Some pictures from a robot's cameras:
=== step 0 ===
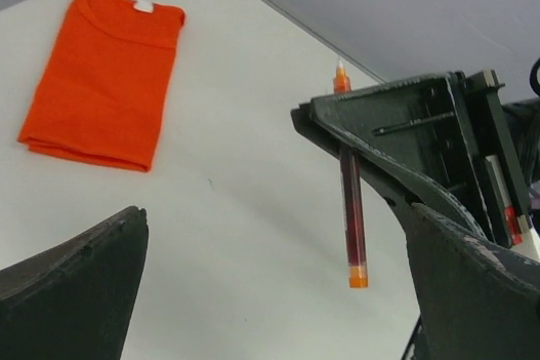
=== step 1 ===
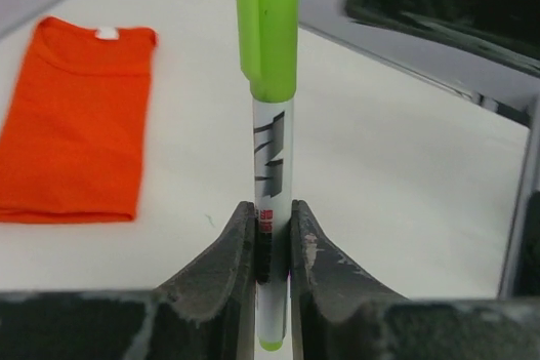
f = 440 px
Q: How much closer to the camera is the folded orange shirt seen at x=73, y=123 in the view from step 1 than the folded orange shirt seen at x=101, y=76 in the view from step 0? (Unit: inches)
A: 3.0
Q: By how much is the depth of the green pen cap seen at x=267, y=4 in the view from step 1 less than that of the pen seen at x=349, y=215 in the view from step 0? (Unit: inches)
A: 5.3
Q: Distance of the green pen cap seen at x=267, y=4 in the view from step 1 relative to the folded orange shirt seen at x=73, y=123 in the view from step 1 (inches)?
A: 18.9
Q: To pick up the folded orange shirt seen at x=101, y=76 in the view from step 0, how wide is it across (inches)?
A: 6.0
